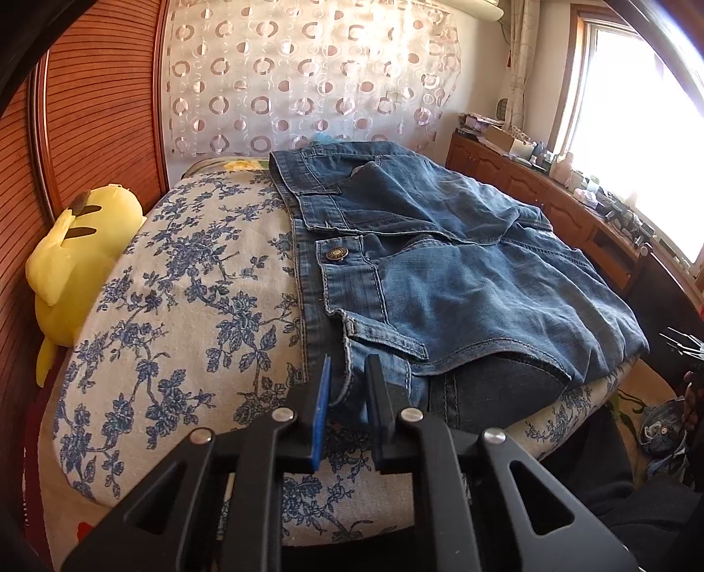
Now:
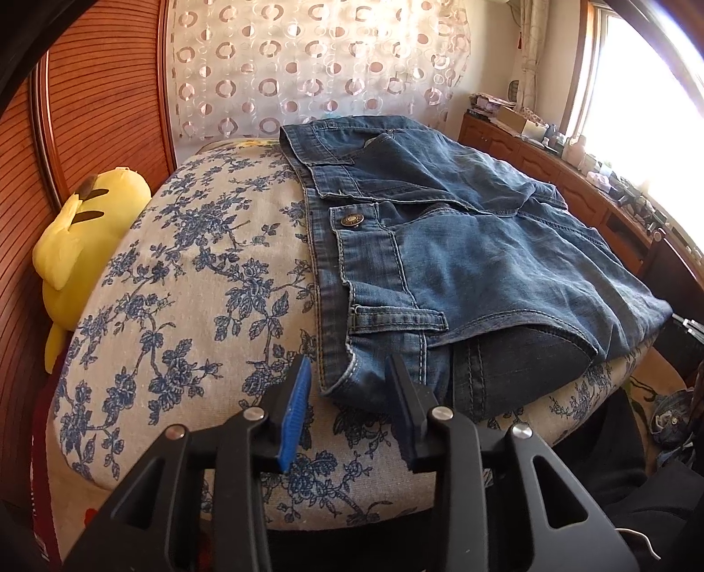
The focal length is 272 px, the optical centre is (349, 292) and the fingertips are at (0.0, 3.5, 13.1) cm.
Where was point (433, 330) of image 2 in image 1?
[415, 357]
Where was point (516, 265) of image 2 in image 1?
[495, 296]
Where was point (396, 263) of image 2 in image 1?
[378, 297]
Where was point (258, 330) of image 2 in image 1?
[248, 363]
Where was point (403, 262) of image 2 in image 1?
[385, 296]
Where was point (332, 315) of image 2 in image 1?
[318, 347]
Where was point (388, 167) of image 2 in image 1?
[374, 197]
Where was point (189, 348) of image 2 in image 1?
[183, 378]
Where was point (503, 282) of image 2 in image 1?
[481, 312]
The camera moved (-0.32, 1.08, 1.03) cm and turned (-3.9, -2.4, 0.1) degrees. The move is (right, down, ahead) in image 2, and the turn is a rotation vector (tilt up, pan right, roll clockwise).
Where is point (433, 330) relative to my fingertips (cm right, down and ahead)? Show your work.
Match in image 1: (415, 357)
Lens distortion: too large to triangulate
Estimated depth ≈ 13.7 cm
Right of the camera ≈ 4.4 cm
Down from the camera ≈ 2.0 cm
From the fingertips = (right, down, depth) - fingertips = (4.4, 2.0, 13.7) - (0.0, 3.5, 13.1) = (4.4, -1.5, 0.6) cm
Between the fingers? maybe
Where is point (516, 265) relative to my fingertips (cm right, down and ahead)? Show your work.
Match in image 1: (495, 296)
Lens distortion: too large to triangulate
Estimated depth ≈ 18.0 cm
Right of the camera ≈ 12.9 cm
Down from the camera ≈ -2.1 cm
From the fingertips = (right, down, depth) - fingertips = (12.9, -2.1, 18.0) - (0.0, 3.5, 13.1) = (12.9, -5.6, 4.9) cm
Between the fingers? no
